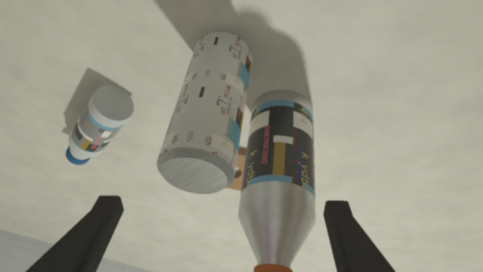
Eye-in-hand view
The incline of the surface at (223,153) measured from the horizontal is 90°.
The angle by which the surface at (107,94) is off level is 90°.
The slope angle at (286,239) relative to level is 61°.
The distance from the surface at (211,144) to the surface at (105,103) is 18 centimeters.
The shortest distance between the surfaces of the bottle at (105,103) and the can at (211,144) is 9 centimeters.
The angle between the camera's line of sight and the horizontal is 39°.
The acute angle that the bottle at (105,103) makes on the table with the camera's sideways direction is 52°.
